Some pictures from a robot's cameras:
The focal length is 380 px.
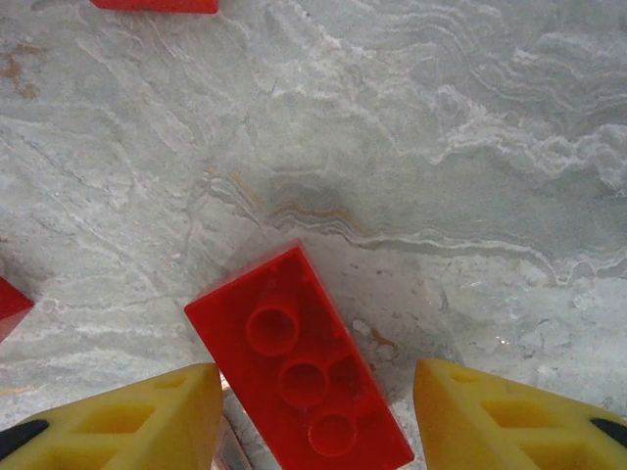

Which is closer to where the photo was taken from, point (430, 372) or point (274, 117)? point (430, 372)
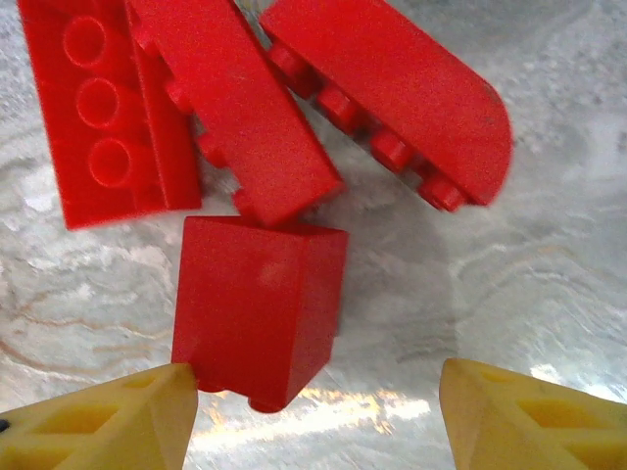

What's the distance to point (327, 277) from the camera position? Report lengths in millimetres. ~98 mm
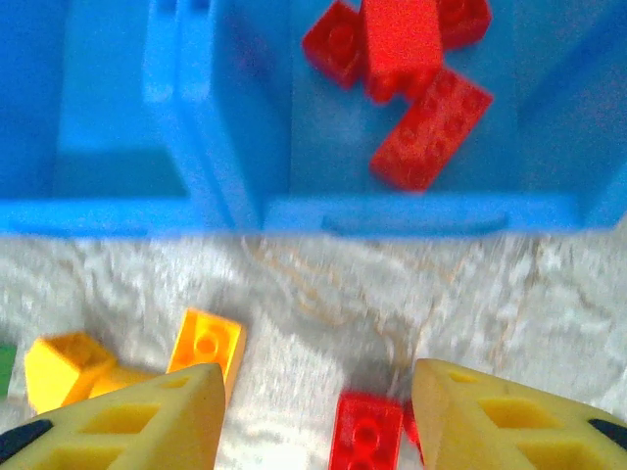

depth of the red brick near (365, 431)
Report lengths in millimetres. ~183 mm
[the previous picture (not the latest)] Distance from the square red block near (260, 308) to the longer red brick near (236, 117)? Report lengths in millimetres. ~42 mm
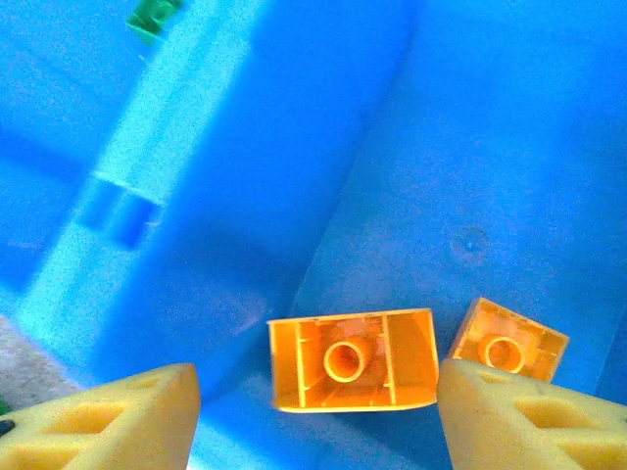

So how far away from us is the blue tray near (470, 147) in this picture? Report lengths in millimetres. ~175 mm
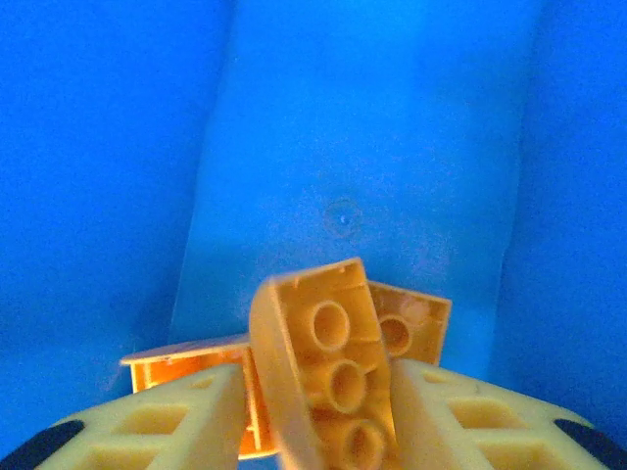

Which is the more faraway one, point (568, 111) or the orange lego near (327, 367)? point (568, 111)
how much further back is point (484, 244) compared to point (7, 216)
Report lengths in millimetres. ~54 mm
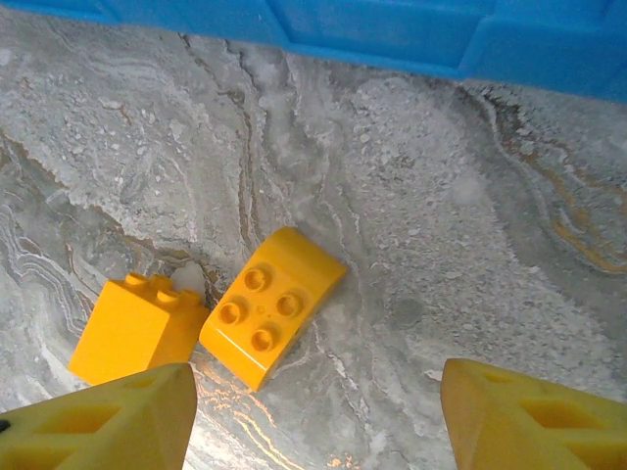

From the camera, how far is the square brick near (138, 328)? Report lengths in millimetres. ~143 mm
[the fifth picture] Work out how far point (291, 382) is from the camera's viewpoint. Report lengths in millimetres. ~84 mm
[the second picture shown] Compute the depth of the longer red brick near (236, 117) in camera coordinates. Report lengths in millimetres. ~84 mm
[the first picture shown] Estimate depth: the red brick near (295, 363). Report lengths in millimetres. ~95 mm
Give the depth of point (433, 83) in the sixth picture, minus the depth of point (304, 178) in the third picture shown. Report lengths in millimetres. -56 mm
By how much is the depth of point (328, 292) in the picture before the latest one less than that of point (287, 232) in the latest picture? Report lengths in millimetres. 63 mm
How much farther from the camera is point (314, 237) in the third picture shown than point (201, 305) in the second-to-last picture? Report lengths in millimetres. 63 mm
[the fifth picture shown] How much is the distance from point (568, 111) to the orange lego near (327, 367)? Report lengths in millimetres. ~102 mm
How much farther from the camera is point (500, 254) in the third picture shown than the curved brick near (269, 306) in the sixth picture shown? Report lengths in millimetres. 58 mm
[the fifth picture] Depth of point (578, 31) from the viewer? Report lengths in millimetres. ~115 mm
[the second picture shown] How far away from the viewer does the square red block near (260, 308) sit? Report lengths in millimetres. ~85 mm
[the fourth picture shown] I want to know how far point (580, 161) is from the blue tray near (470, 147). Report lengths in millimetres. ~45 mm
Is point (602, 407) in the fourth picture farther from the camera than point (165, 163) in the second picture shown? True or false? false
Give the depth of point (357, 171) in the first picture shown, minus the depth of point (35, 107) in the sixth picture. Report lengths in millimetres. -98 mm
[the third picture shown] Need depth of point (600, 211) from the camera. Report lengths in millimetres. ~140 mm
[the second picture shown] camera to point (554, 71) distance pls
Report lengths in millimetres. ~102 mm
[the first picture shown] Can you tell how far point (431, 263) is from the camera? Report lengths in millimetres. ~115 mm
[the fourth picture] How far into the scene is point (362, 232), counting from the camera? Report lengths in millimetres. ~178 mm
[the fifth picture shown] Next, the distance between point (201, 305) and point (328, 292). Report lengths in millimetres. ~79 mm
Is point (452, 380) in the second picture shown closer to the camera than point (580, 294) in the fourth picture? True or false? true
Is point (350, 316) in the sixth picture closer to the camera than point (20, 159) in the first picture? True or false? false
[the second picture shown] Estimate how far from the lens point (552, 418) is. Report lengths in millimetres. ~72 mm
